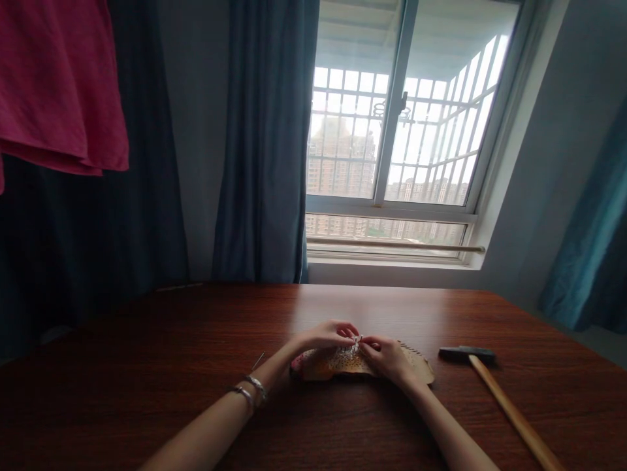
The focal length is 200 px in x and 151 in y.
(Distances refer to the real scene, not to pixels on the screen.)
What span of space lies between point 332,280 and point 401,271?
0.400 metres

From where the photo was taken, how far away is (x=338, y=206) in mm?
1024

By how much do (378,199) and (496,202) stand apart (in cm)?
61.0

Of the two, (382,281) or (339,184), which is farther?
(339,184)

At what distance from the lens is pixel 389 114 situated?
83.1 cm

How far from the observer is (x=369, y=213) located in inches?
40.49

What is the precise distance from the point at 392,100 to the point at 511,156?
654 millimetres

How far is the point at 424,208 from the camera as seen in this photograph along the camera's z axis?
40.92 inches

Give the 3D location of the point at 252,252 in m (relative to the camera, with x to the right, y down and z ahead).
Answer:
(-0.241, 0.089, 0.865)

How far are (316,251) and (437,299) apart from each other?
820mm

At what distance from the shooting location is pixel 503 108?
82.0 cm

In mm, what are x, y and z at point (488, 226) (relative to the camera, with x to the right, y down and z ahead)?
(931, -61, 960)

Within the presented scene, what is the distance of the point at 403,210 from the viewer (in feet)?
3.334

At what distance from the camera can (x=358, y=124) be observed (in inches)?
58.22

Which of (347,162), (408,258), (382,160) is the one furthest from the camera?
(347,162)

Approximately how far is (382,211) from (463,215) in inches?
19.68

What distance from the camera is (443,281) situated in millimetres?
1115

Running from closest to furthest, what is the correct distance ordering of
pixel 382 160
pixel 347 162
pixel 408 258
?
pixel 382 160 < pixel 408 258 < pixel 347 162

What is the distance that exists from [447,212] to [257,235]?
102.0 centimetres

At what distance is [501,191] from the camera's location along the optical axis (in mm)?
892

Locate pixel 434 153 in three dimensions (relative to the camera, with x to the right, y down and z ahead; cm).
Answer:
(97.3, -88.0, 150.5)
